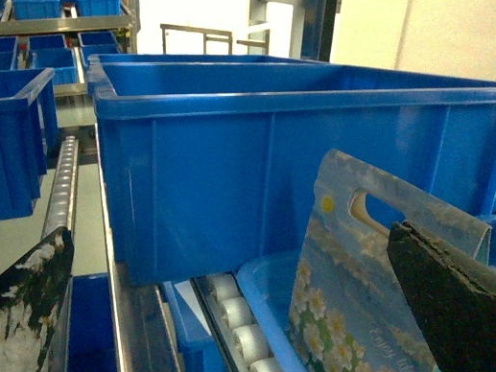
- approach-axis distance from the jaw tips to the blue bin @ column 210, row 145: 203 mm
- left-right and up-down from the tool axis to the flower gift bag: 82 mm right; 140 mm down
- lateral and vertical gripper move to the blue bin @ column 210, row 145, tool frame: 3 mm left; 88 mm down
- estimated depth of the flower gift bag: 237 mm
